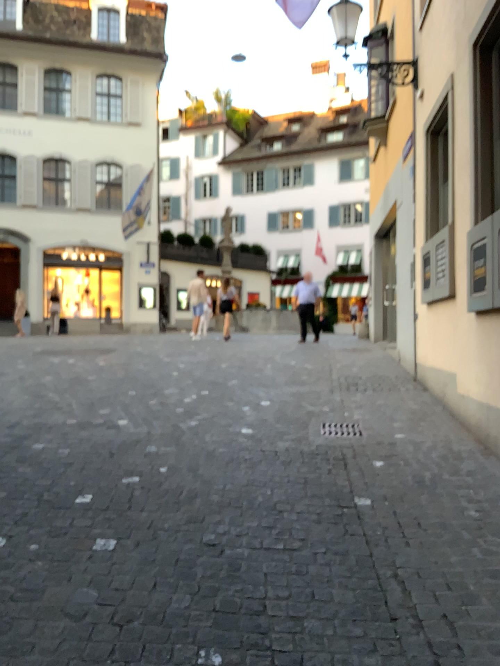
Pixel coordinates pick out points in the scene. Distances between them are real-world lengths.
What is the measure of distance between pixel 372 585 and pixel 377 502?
95 cm

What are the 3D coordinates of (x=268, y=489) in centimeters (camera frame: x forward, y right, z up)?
(356, 12, -104)

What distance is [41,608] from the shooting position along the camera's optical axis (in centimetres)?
224

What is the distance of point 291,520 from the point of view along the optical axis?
312 cm

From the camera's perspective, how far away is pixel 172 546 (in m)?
2.76

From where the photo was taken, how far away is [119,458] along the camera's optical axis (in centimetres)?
398

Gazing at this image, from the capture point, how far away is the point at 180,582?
2.45 meters

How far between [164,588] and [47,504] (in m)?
1.12

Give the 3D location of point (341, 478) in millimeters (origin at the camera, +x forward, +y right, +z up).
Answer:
(3801, 625, -1037)

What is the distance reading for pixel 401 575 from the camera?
2586 mm

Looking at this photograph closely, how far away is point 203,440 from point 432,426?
6.75 ft

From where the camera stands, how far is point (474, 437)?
4.68 meters

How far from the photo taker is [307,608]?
231 centimetres

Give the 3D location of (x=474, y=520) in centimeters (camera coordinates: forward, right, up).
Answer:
(314, 126, -109)

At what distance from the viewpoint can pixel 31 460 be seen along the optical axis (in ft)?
12.7
